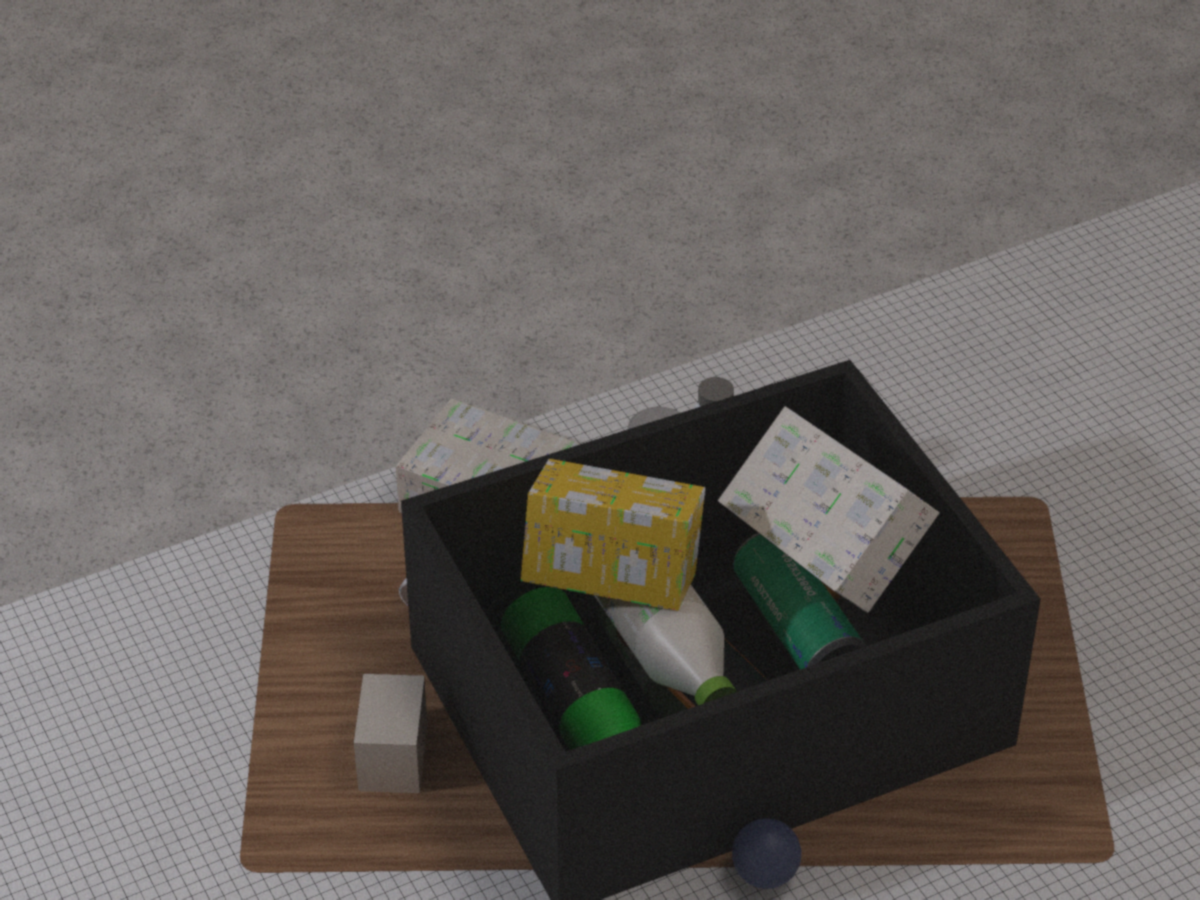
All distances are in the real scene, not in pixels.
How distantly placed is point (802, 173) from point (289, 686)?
5.828 ft

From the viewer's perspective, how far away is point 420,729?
2086 millimetres

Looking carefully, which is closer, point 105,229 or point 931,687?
point 931,687

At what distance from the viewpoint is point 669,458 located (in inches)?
85.60

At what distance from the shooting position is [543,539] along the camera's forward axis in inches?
80.63

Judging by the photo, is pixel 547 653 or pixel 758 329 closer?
pixel 547 653

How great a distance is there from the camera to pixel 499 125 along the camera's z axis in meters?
3.846

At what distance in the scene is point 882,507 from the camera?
1.997 meters

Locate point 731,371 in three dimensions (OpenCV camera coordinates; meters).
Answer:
(0.121, -0.072, 2.456)

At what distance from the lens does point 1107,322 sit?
8.222ft

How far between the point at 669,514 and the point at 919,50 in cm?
210.7

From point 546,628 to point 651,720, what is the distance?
11.3 centimetres

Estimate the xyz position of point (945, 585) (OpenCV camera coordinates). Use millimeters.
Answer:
(277, 108, 2136)

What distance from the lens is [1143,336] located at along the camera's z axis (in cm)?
249.2

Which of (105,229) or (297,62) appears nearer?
(105,229)

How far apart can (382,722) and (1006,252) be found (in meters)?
0.859

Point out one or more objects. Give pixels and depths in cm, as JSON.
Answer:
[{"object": "ball", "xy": [766, 853], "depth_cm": 199.2}, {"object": "block", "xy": [391, 733], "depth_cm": 206.3}]

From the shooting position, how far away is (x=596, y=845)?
1.971 meters
